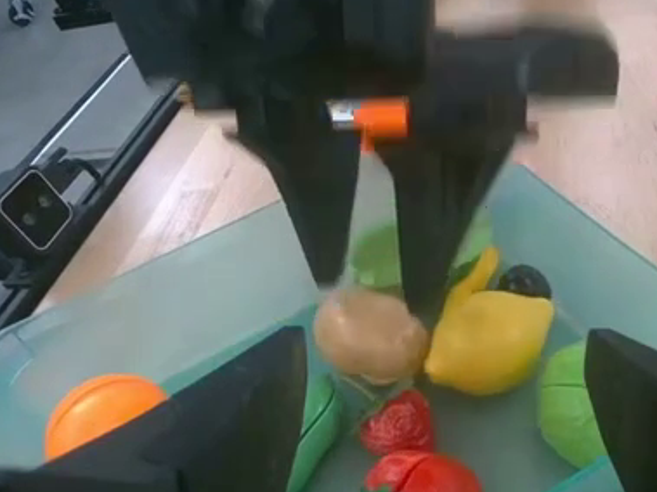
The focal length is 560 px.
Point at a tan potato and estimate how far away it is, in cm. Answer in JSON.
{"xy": [373, 338], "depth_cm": 24.5}
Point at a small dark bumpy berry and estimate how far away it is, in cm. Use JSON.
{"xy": [524, 279], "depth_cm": 27.3}
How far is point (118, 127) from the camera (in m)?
2.241
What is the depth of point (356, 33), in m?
0.169
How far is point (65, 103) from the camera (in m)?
2.518
